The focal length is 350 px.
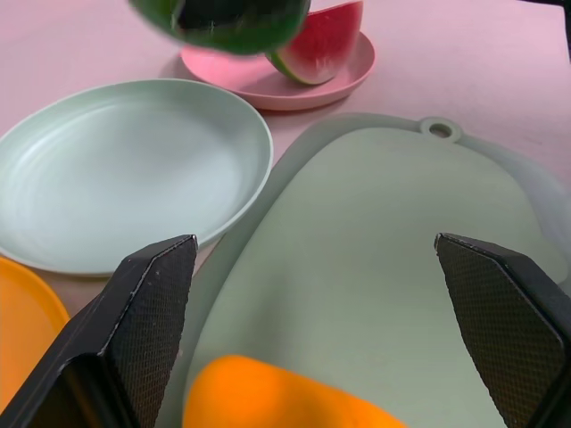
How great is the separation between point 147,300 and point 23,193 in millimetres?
221

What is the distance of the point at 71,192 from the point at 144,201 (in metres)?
0.05

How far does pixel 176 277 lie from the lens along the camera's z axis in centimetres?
8.5

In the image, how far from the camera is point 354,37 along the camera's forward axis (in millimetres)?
298

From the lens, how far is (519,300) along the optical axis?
0.216ft

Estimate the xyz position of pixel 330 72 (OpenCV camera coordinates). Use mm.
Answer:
(41, -128, 309)

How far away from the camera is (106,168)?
254mm

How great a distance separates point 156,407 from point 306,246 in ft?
0.46

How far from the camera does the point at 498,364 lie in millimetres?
74

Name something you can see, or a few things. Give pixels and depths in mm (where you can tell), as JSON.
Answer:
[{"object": "watermelon wedge", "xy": [317, 40]}, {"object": "pink plate", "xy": [268, 79], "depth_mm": 326}]

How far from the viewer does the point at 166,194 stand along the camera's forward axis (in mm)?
236

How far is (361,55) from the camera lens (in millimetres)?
327

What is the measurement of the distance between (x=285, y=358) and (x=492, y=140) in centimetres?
24.4

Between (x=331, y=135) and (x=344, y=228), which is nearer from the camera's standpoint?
(x=344, y=228)

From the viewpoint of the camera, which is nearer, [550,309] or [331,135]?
[550,309]

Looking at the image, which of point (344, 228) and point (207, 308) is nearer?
point (207, 308)

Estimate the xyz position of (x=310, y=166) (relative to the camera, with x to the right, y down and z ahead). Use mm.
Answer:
(19, -37, 250)

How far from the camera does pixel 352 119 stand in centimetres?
29.3
